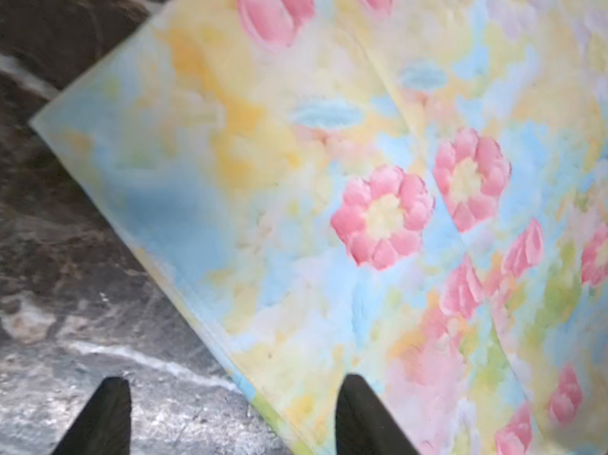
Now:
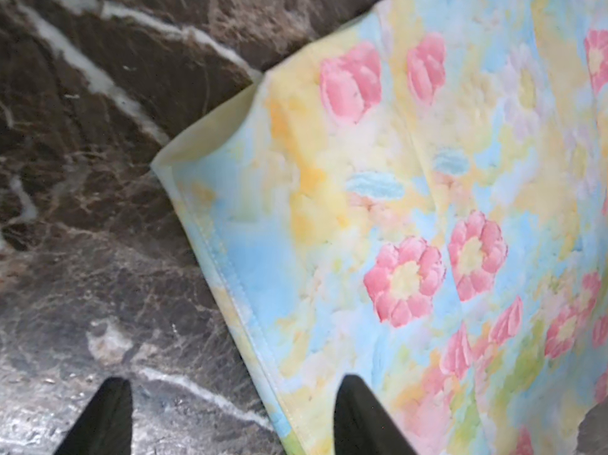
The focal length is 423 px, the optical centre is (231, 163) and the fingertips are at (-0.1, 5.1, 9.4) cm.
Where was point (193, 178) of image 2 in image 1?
[61, 125]
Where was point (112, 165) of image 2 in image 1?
out of view
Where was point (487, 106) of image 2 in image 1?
[462, 5]
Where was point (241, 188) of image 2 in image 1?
[122, 128]
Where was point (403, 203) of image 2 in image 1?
[364, 129]
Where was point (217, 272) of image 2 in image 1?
[126, 229]
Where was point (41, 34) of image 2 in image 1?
out of view
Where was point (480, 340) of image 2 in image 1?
[492, 273]
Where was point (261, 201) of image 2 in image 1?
[160, 144]
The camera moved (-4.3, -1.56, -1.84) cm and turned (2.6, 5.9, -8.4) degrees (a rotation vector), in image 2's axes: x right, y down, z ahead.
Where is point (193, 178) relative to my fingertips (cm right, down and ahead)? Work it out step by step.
Same point in image 1: (61, 125)
Lens distortion: small
Corrected for the turn = (61, 125) rotated by (-2.6, -5.9, 8.4) degrees = (16, 114)
Disparity in x = 16 − 193 = -177 px
Pixels from centre = 16 − 231 = -215 px
Depth = (focal length × move right − pixels from centre × move ahead) ÷ disparity = (423 × (-4.3) − (-215) × (-1.84)) ÷ (-177) = (-1818.9 − 395.6) ÷ (-177) = -2214.5 ÷ (-177) = 12.5 cm
Right of the camera = (x − centre x) × depth ÷ focal length = (193 − 231) × 12.5 ÷ 423 = -1.1 cm
Down from the camera = (y − centre y) × depth ÷ focal length = (178 − 163) × 12.5 ÷ 423 = 0.4 cm
From the fingertips = (right, down, depth) − fingertips = (-1.1, 0.4, 12.5) − (-0.1, 5.1, 9.4) = (-1.0, -4.7, 3.1) cm
Between the fingers? no
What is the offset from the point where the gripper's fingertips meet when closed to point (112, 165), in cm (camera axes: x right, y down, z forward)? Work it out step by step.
Same point in image 1: out of view, so can't triangulate
Depth by eye ≈ 13.7 cm
Right of the camera = (x − centre x) × depth ÷ focal length = (112 − 231) × 13.7 ÷ 423 = -3.9 cm
Down from the camera = (y − centre y) × depth ÷ focal length = (165 − 163) × 13.7 ÷ 423 = 0.1 cm
From the fingertips = (right, down, depth) − fingertips = (-3.9, 0.1, 13.7) − (-0.1, 5.1, 9.4) = (-3.8, -5.0, 4.3) cm
Between the fingers? no
